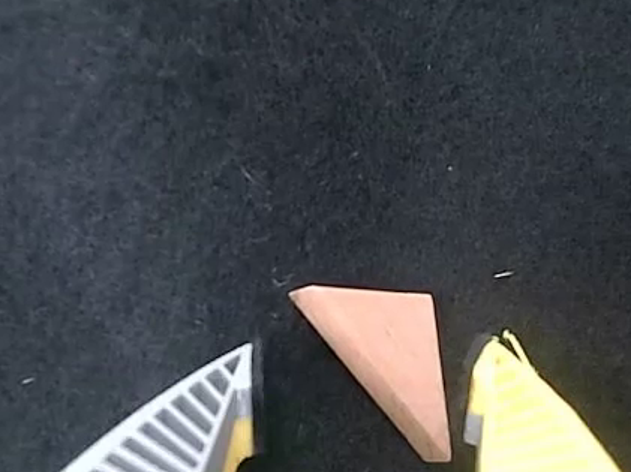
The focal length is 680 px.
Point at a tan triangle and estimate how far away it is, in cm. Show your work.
Pixel: (390, 345)
Endpoints: (359, 384), (435, 322)
Size in the image = √((435 - 359)² + (384 - 322)²) = 98 px
Actual size ≈ 2.3 cm
Distance = focal length · actual size / size in the image = 680 · 2.3 / 98 = 16.0 cm
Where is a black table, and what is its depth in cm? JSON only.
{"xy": [56, 92], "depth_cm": 16.6}
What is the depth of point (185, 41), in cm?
16.8
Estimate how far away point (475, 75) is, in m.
0.168
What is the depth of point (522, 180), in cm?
16.6
